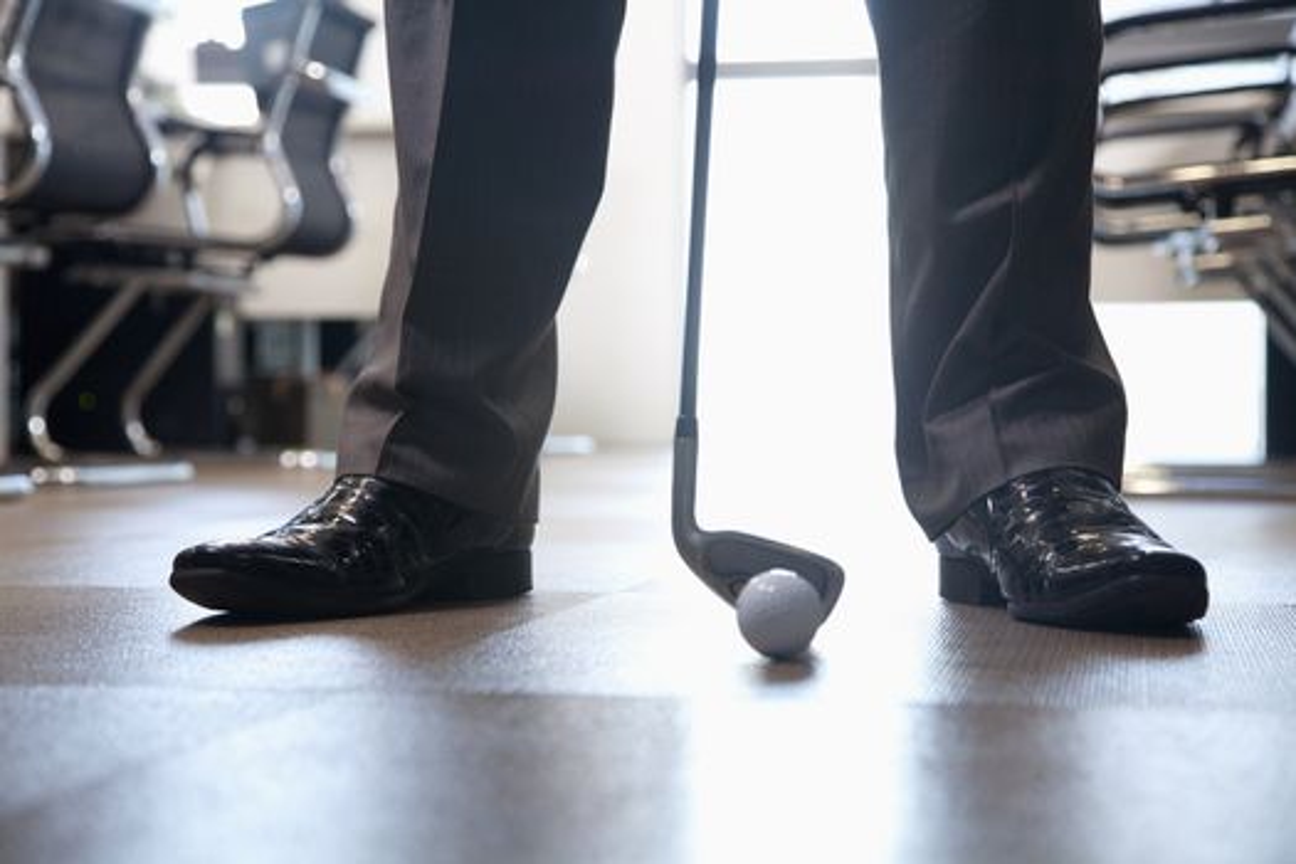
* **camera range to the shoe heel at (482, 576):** 5.4 feet
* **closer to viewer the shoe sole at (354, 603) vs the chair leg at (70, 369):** the shoe sole
